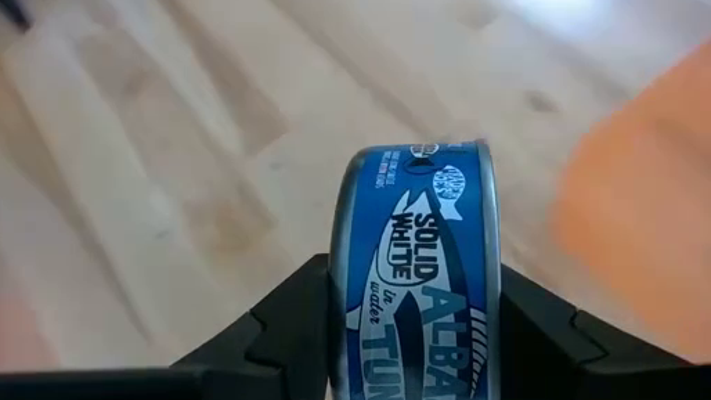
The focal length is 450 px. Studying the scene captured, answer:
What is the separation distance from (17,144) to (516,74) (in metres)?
0.33

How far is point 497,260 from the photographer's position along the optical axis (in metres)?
0.09

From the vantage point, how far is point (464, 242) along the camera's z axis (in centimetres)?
8.7

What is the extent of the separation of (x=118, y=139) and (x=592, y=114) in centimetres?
29.6

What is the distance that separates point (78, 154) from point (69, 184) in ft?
0.07

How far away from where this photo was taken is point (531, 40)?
29.3 cm

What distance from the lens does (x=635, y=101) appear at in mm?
267

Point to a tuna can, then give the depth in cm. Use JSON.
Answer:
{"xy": [412, 301], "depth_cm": 8.5}

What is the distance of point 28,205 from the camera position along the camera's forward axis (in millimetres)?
275

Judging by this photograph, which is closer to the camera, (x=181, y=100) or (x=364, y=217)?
(x=364, y=217)

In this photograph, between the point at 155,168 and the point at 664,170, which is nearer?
the point at 664,170

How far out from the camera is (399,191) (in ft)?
0.31

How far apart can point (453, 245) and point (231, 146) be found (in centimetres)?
21.9

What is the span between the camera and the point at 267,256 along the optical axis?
24.8 cm

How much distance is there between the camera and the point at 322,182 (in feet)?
0.87

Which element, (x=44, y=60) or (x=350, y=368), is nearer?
(x=350, y=368)

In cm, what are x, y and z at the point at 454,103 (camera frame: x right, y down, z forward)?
(6.2, -6.0, 27.9)

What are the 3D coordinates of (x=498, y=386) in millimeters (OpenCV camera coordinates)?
(27, 35, 84)
